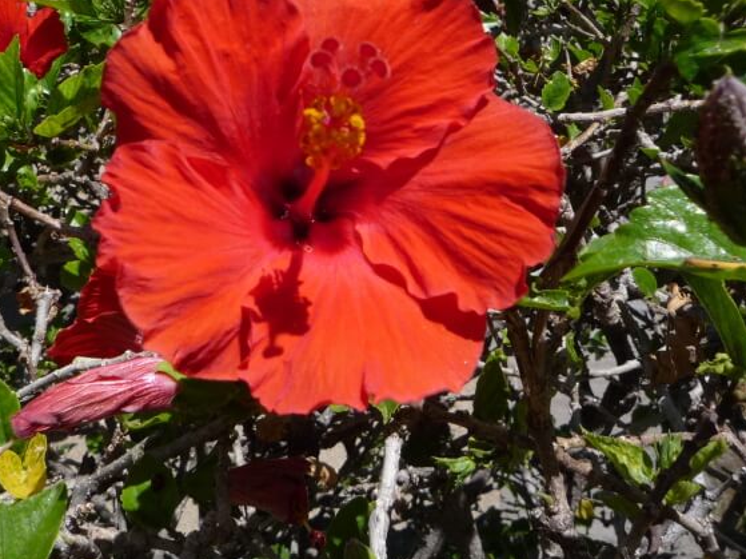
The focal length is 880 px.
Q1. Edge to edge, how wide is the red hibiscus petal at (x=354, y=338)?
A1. 5.6 centimetres

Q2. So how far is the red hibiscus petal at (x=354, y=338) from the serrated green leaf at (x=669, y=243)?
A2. 7.7 centimetres

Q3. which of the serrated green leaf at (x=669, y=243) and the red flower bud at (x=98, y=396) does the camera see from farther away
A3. The red flower bud

